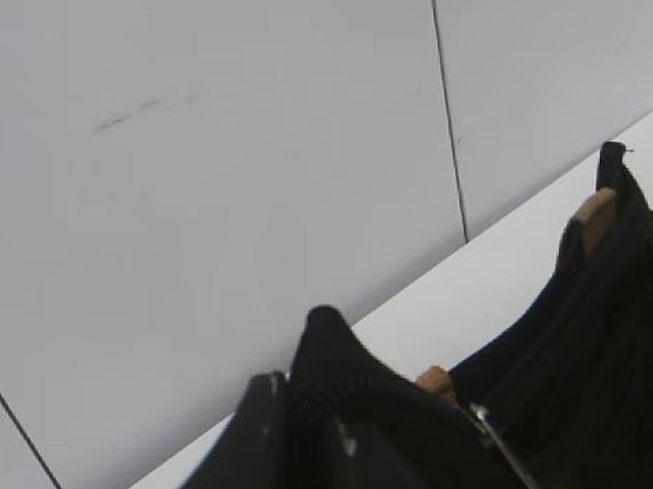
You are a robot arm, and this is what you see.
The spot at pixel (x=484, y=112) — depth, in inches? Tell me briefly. 25.3 inches from the camera.
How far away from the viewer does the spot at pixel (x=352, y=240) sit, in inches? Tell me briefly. It's about 23.2 inches away.
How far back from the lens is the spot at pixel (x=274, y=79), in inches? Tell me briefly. The spot at pixel (x=274, y=79) sits about 19.3 inches away.
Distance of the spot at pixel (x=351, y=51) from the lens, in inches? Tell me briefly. I'd say 20.6 inches.
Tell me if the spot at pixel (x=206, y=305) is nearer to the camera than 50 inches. yes
